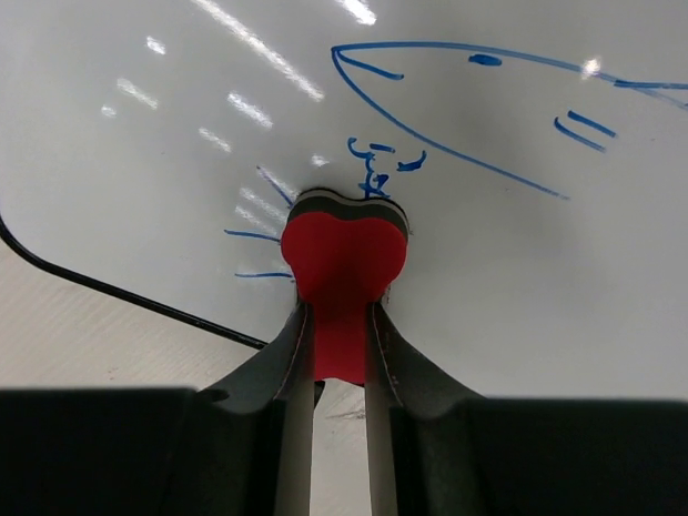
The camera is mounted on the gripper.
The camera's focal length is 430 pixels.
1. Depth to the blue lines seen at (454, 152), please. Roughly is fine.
Roughly 13 centimetres.
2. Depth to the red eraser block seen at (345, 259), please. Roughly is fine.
Roughly 14 centimetres.
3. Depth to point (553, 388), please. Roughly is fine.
Roughly 18 centimetres.
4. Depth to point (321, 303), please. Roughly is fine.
Roughly 15 centimetres.
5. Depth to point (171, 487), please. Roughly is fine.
Roughly 3 centimetres.
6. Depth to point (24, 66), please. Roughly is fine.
Roughly 13 centimetres.
